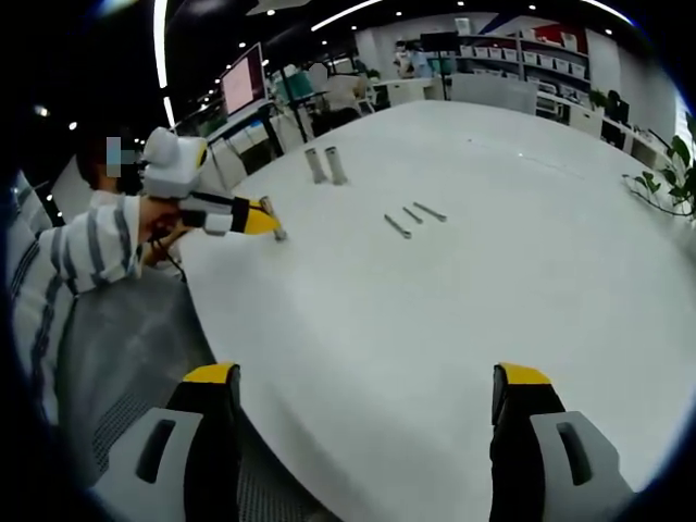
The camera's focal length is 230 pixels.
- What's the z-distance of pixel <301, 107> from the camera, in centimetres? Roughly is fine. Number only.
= 178
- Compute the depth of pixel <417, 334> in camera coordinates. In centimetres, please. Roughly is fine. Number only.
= 17
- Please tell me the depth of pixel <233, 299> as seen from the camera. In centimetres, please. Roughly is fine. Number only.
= 25
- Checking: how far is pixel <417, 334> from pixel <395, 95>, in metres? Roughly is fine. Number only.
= 3.72
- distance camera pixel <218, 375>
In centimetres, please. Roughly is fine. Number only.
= 8
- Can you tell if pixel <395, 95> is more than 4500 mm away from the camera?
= No.
